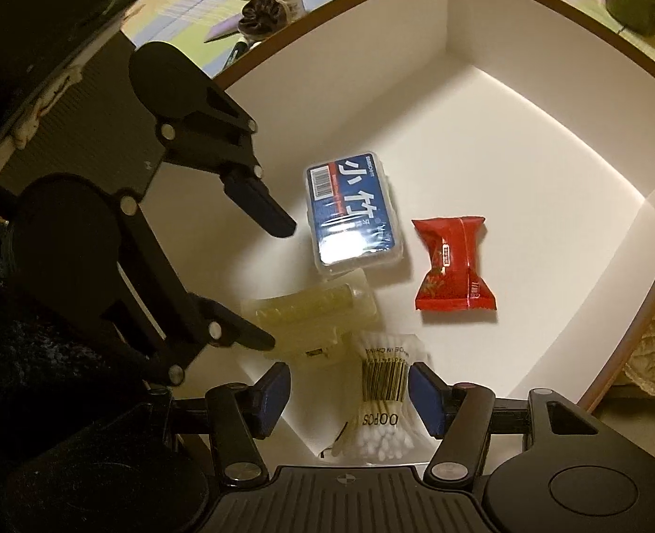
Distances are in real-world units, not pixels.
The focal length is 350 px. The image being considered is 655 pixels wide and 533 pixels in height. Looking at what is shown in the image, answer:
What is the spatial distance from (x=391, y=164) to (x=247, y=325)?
0.174 m

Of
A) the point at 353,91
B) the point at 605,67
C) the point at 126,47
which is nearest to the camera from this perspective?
the point at 126,47

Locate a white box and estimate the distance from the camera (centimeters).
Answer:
(512, 114), 26.0 centimeters

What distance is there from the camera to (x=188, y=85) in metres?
0.141

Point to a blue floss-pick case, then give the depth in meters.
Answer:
(352, 209), 0.228 meters

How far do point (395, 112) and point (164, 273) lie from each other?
0.799ft

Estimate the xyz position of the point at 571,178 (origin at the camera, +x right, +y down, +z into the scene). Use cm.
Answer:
(19.6, -7.5, 23.0)

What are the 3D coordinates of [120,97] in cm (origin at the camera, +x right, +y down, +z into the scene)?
(-8.1, -6.7, 10.9)

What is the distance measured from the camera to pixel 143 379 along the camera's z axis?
0.358 ft

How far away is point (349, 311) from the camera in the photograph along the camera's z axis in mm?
211

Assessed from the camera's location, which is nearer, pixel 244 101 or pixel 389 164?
pixel 244 101

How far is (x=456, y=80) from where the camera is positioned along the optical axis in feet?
0.930

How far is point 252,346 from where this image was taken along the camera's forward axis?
177mm

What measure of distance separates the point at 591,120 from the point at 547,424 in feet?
0.903

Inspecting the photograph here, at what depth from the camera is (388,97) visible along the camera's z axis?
291 mm

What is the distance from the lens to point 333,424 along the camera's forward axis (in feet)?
0.705

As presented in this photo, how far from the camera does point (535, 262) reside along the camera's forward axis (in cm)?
21.9

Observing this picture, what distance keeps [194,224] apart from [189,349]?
0.147 meters

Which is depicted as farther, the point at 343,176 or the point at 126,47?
the point at 343,176
